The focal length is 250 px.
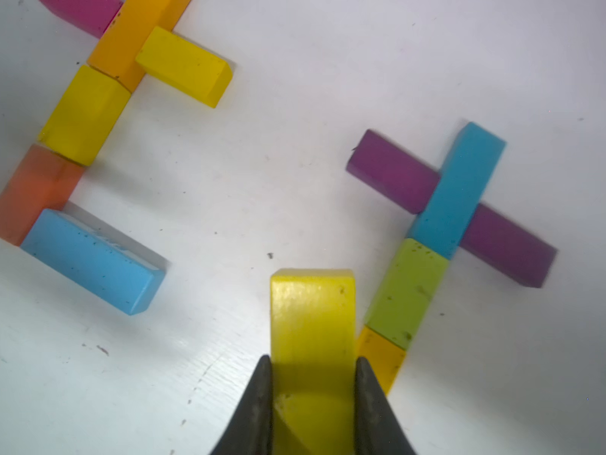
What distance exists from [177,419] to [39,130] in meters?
0.22

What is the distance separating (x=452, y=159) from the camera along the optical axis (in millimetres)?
173

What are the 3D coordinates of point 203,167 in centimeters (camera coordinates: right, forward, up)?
(-7.3, 19.0, 4.1)

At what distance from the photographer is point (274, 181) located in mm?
188

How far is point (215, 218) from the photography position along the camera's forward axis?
185 millimetres

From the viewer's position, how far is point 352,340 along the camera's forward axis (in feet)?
0.27

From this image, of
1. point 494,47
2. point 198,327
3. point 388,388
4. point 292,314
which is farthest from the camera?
point 494,47

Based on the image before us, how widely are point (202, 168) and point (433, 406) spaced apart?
22.2 centimetres

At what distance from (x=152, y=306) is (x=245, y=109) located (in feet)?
0.48

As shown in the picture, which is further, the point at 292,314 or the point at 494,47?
the point at 494,47

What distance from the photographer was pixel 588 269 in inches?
6.95

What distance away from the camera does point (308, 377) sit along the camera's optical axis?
8.3 centimetres

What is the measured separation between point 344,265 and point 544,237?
0.487ft

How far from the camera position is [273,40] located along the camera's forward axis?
202 millimetres

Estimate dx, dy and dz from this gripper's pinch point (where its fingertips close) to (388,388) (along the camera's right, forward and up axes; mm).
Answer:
(49, 61, -43)

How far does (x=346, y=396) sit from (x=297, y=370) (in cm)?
1.8

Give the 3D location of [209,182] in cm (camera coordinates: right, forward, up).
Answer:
(-6.8, 18.9, 3.1)

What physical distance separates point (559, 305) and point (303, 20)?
277 millimetres

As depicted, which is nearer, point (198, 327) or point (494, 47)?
point (198, 327)

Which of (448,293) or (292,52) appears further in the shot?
(292,52)

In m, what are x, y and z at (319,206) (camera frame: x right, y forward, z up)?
(0.013, 0.185, 0.014)

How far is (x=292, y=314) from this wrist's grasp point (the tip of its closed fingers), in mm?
27

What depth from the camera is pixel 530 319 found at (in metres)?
0.17

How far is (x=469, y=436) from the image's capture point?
0.16m

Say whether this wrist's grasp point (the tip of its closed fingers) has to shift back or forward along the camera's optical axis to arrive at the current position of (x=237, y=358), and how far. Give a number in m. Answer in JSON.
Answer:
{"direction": "forward", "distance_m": 0.078}

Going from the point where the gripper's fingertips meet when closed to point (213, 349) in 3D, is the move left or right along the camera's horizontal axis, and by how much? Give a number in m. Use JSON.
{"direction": "left", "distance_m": 0.064}

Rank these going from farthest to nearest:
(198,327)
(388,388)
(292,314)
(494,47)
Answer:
(494,47) > (198,327) > (388,388) > (292,314)
